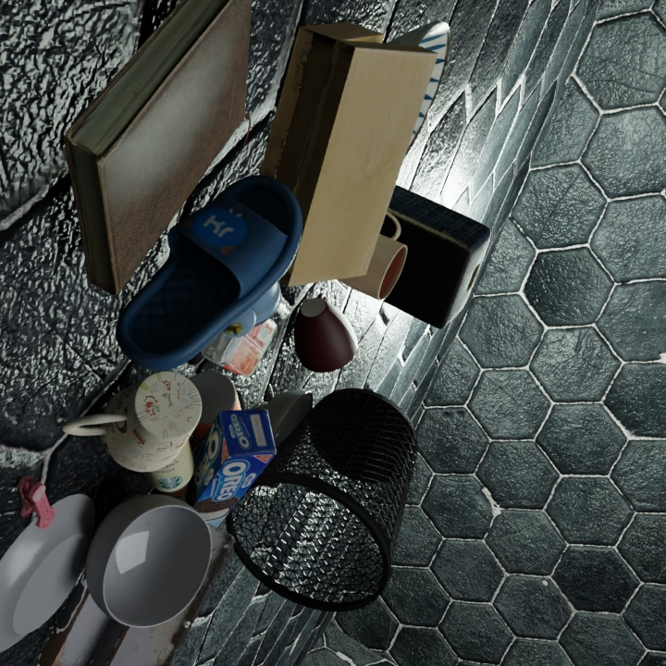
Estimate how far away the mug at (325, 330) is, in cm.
118.6
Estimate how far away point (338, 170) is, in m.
0.80
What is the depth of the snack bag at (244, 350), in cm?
96.8
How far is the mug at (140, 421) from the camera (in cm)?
74.1
